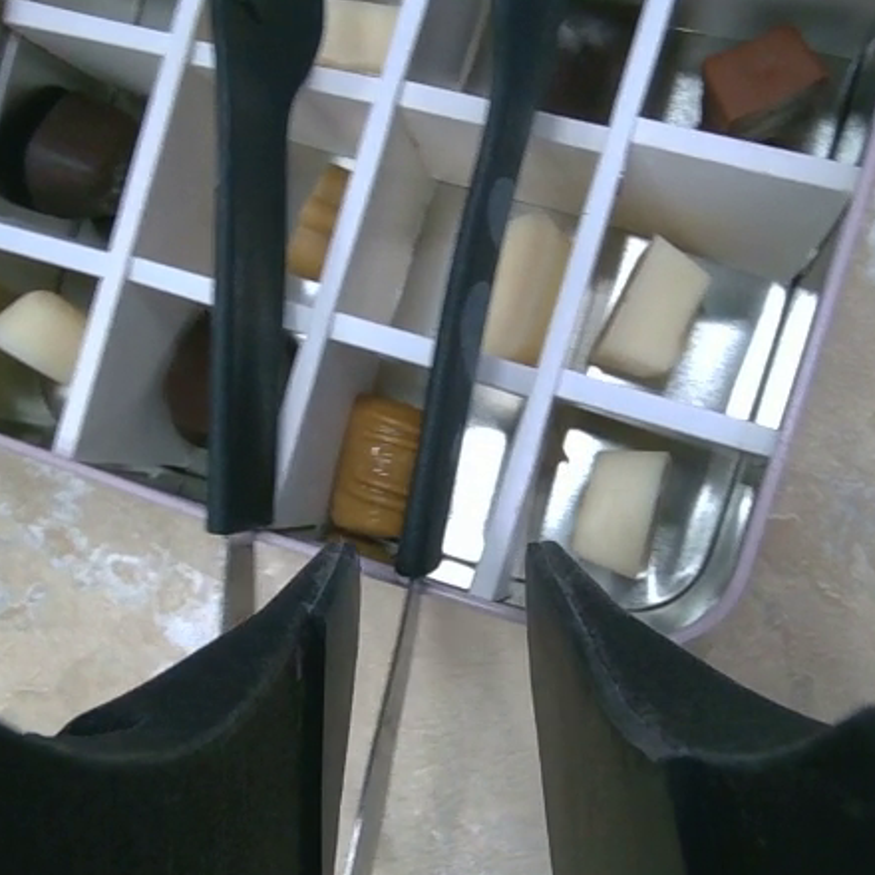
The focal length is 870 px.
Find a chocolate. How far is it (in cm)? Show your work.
Pixel: (766, 76)
Edge pixels: (740, 44), (778, 132)
Apparent size = √((778 − 740)² + (132 − 44)²) = 96 px
Actual size ≈ 1.9 cm
Depth = focal length × actual size ÷ apparent size = 870 × 1.9 ÷ 96 = 17.2 cm
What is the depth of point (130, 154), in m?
0.200
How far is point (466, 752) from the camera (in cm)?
21.5
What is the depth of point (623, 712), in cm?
7.5
